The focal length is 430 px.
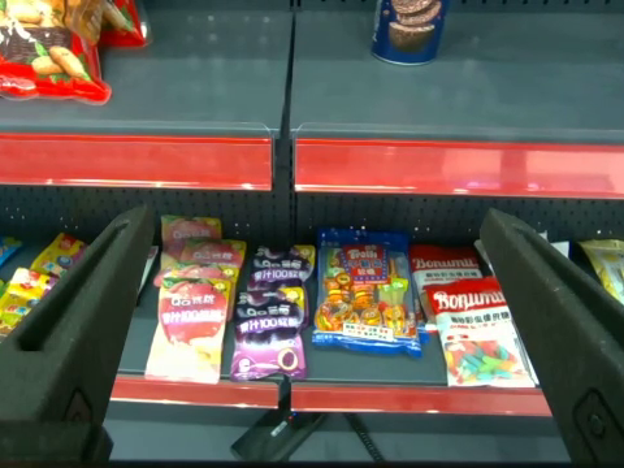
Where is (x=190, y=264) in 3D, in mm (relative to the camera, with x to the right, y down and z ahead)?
(-206, 53, 715)

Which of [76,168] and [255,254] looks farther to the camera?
[255,254]

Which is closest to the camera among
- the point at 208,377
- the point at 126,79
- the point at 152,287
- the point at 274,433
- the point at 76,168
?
the point at 76,168

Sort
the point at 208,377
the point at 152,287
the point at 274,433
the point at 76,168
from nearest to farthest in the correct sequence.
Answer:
the point at 76,168, the point at 208,377, the point at 152,287, the point at 274,433

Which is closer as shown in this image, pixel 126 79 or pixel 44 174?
pixel 44 174

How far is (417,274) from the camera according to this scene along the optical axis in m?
0.732

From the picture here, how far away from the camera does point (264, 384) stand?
1.943 ft

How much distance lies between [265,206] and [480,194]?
0.466 meters

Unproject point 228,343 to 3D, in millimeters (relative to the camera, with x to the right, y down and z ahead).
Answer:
(-125, 164, 628)

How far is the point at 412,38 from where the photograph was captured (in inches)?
16.11

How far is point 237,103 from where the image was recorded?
14.10 inches

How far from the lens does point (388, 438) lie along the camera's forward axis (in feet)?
2.969

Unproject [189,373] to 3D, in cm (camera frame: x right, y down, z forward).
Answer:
(-17.3, 19.8, 59.2)

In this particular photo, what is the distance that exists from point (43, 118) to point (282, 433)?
2.482ft

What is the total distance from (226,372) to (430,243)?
43.6cm

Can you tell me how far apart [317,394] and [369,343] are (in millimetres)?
103

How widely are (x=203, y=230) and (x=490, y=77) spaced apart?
1.732 feet

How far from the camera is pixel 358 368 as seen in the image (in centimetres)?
61.8

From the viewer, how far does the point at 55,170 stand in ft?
1.087

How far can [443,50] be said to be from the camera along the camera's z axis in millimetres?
457

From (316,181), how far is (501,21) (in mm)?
359

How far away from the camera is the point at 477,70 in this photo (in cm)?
42.0

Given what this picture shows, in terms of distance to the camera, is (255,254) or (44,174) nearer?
(44,174)
